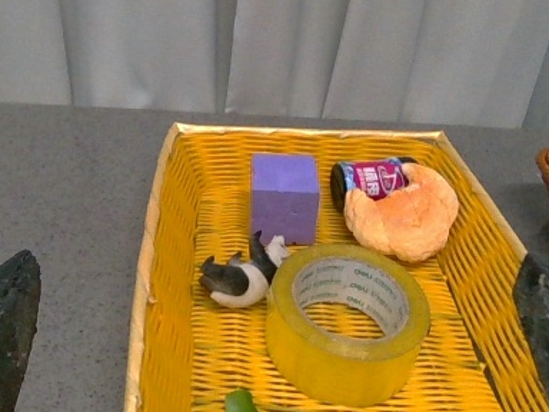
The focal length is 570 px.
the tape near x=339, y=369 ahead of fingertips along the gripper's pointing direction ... 6.7 in
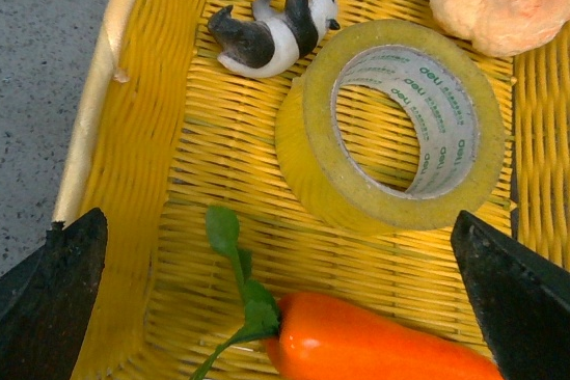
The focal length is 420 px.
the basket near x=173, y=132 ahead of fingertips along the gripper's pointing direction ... 4.7 in
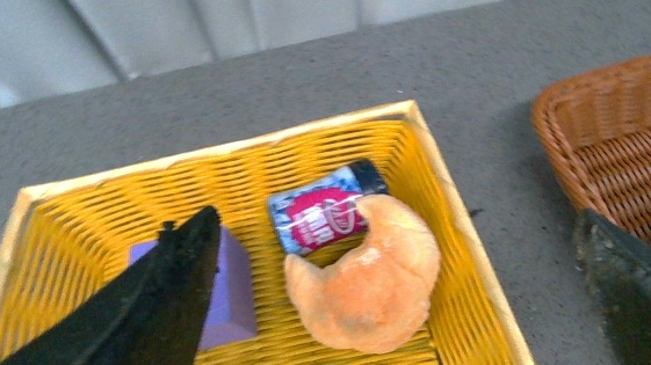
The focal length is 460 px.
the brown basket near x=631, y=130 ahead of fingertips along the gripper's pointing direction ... 9.7 in
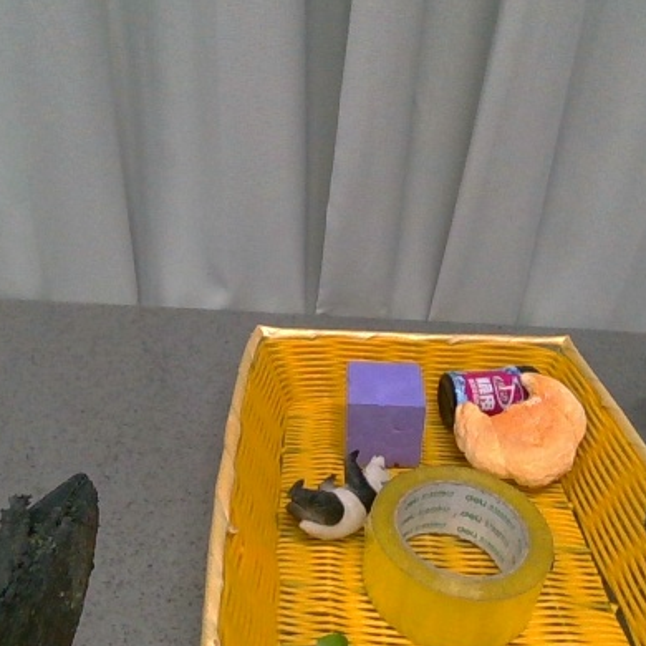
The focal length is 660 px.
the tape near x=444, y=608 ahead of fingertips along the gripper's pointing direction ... 6.7 in
